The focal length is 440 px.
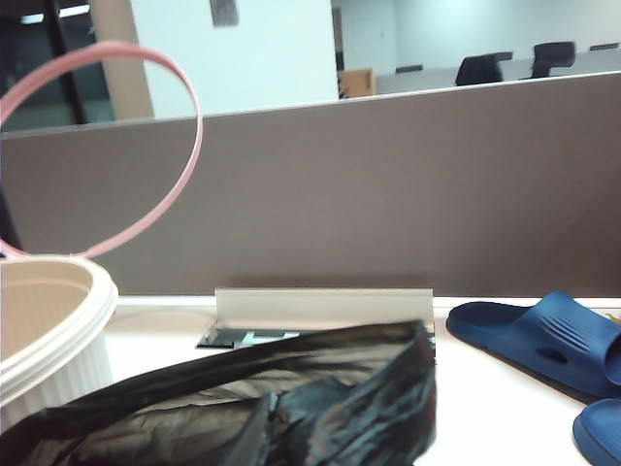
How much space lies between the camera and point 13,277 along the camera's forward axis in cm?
38.2

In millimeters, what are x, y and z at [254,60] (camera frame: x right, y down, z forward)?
(-300, -837, 2167)

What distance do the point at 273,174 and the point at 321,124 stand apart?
113 millimetres

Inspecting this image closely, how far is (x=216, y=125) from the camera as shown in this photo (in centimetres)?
70.0

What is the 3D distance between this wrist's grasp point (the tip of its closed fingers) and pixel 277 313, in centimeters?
66.7

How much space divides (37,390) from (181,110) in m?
1.985

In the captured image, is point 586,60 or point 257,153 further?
point 586,60

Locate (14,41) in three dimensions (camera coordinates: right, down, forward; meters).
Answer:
(-2.324, -1.465, 3.383)

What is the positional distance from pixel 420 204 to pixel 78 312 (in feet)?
1.686

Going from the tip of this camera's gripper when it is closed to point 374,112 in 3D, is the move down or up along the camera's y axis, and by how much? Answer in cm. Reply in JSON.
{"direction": "up", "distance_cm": 21.0}

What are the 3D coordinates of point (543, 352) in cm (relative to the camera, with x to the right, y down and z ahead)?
(27.2, 14.5, 52.9)

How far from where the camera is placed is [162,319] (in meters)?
0.802

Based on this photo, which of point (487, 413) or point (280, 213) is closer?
point (487, 413)

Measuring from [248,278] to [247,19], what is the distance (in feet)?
5.648

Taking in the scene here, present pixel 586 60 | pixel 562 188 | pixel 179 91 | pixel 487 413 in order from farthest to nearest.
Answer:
pixel 586 60 > pixel 179 91 > pixel 562 188 > pixel 487 413

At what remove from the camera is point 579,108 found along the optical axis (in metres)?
0.578

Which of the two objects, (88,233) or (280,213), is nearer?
(280,213)

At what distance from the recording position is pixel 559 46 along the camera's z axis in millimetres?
2898

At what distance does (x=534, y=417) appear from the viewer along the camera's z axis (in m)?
0.484

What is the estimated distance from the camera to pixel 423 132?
2.079 ft

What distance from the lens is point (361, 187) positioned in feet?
2.248

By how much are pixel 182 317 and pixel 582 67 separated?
3.872m

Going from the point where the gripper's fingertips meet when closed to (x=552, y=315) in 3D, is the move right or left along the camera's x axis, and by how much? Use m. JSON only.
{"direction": "right", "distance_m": 0.290}

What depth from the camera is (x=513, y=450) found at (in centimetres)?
44.7

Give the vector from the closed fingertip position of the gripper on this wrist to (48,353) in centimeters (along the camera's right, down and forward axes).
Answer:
(-13.5, 2.8, 14.2)

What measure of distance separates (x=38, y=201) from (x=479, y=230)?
78.7 centimetres

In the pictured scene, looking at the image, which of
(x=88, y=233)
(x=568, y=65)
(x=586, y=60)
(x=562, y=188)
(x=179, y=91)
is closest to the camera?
(x=562, y=188)
